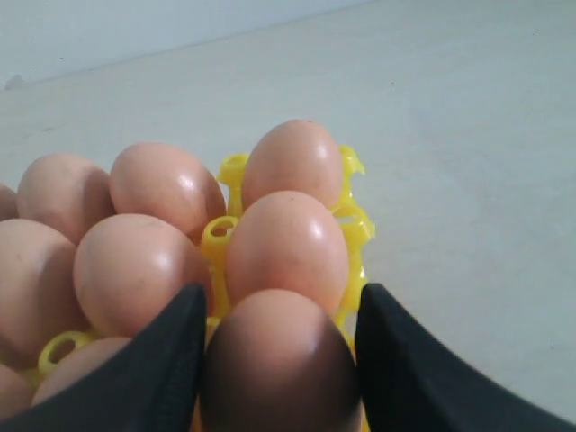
**Question:** my fingertips and the brown egg near (279,373): how far apart? A rough figure will do.
**Answer:** 3 cm

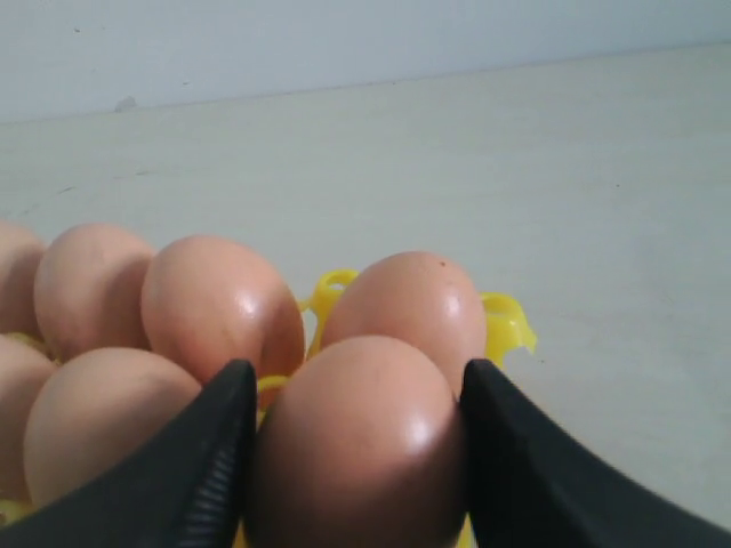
**Question:** my fingertips and the brown egg near (359,461): how far apart? A rough figure will do.
**Answer:** 3 cm

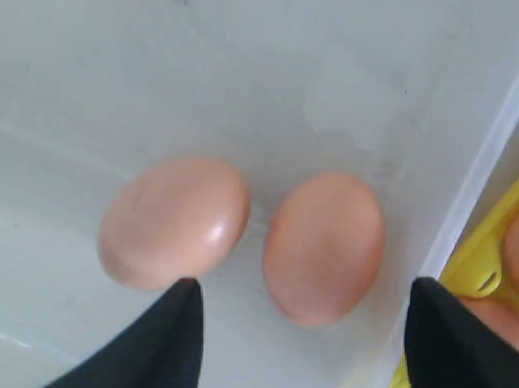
**Question:** my fingertips and the brown egg near (324,251): how far apart? A rough figure will do.
**Answer:** 4 cm

